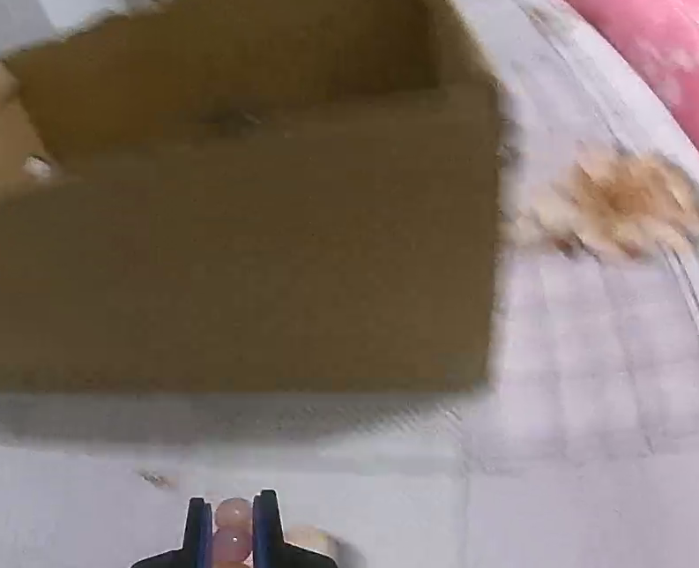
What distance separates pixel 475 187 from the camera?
0.124 meters

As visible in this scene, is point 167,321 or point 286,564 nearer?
point 286,564

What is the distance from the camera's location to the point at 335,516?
16.3 cm

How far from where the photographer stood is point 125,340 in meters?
0.181

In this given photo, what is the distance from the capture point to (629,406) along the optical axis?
0.164m

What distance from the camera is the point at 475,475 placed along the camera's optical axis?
0.165 m

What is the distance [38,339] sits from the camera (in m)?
0.184

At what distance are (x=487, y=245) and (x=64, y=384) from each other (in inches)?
7.21

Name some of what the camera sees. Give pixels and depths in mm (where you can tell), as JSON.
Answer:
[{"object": "pink bead bracelet", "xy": [232, 535]}, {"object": "open cardboard box", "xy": [197, 239], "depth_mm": 141}]

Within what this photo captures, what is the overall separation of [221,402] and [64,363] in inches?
2.68

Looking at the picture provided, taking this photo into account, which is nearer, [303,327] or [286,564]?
[286,564]

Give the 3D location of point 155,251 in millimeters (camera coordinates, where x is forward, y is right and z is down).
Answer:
(145, -54, -10)

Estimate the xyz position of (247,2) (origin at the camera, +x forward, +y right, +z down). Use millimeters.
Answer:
(290, -51, -170)

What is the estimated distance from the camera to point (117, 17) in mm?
293

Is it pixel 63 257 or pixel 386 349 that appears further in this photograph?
pixel 386 349

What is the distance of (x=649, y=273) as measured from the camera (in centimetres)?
19.6

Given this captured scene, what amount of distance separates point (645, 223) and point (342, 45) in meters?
0.195

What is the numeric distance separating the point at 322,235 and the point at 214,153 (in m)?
0.035
